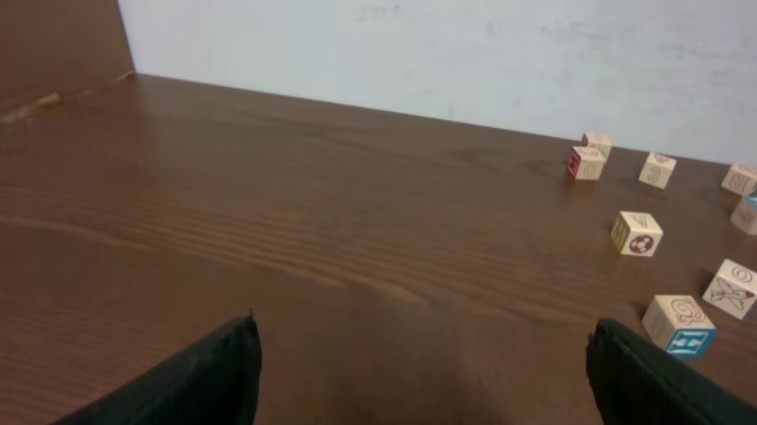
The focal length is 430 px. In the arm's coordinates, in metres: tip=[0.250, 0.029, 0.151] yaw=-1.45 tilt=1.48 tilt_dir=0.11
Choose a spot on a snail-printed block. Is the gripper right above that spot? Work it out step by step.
Snail-printed block: at (677, 324)
Spot straight below the gripper: below the image
Error right in the image ≈ 0.184 m
Error up in the image ≈ 0.134 m
Image right, in the arm's axes = (cos(yaw), sin(yaw)) = (cos(-1.45), sin(-1.45)) = (0.121, -0.993)
Image up, in the arm's axes = (-sin(yaw), cos(yaw)) = (0.993, 0.121)
Move = error right · image right + error up · image up = 0.184 · (0.121, -0.993) + 0.134 · (0.993, 0.121) = (0.155, -0.166) m
Target = tip + move = (0.250, 0.029) + (0.155, -0.166) = (0.405, -0.137) m
Length of the move = √(0.155² + (-0.166)²) = 0.227 m
Lined up (within 0.02 m)? 0.227 ≥ 0.02, so no
